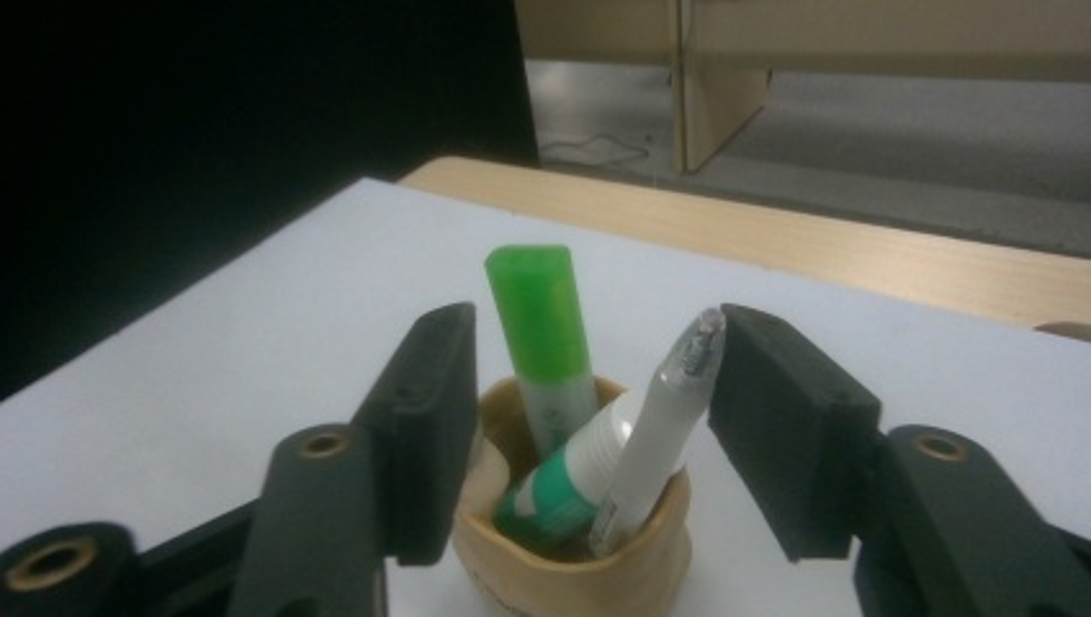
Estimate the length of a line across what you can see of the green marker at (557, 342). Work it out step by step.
True span ~ 2.3 cm
Opposite edges: (511, 355), (586, 335)
Span in pixels = sqrt((586 - 511)**2 + (355 - 335)**2) = 78 px
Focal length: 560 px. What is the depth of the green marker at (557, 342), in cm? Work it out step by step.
Depth = focal length * true span / span in pixels = 560 * 2.3 / 78 = 16.5 cm
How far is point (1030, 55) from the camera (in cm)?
113.2
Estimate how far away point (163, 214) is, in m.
0.849
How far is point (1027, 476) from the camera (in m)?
0.213
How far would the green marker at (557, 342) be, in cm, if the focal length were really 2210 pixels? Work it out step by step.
Depth = focal length * true span / span in pixels = 2210 * 2.3 / 78 = 65.2 cm
